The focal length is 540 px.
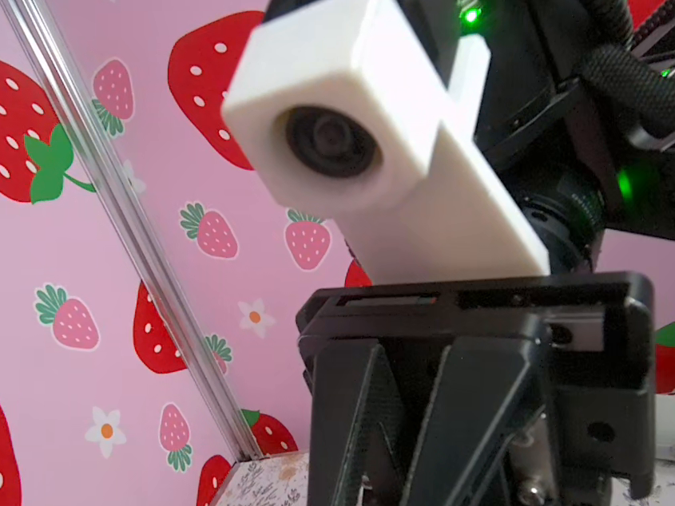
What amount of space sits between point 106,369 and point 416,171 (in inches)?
27.74

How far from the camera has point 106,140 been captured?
2.600 ft

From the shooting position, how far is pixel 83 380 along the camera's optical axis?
66.8cm

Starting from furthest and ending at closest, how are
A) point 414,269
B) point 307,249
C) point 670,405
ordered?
point 307,249 → point 670,405 → point 414,269

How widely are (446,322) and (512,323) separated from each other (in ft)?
0.053

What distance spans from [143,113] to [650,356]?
748 mm

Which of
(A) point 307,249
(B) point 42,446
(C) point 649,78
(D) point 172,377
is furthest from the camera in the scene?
(D) point 172,377

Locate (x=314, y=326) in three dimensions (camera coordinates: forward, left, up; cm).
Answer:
(15.9, 0.7, -2.2)

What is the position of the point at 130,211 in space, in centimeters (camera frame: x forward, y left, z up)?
(80.2, 30.5, 5.0)

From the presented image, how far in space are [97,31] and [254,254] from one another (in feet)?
1.074

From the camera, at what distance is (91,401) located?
667mm

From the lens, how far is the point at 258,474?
78.7 centimetres

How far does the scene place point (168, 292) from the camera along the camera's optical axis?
82.6 cm

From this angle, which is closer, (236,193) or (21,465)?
(21,465)

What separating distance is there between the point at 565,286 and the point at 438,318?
3.2cm

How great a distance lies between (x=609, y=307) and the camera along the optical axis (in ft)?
0.429

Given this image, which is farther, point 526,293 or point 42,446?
point 42,446

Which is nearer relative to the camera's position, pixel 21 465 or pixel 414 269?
pixel 414 269

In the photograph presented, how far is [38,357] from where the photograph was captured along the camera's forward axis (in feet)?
2.045

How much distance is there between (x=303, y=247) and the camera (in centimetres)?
75.6

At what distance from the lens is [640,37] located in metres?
0.256

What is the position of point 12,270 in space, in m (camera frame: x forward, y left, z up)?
(0.631, 0.384, -0.024)
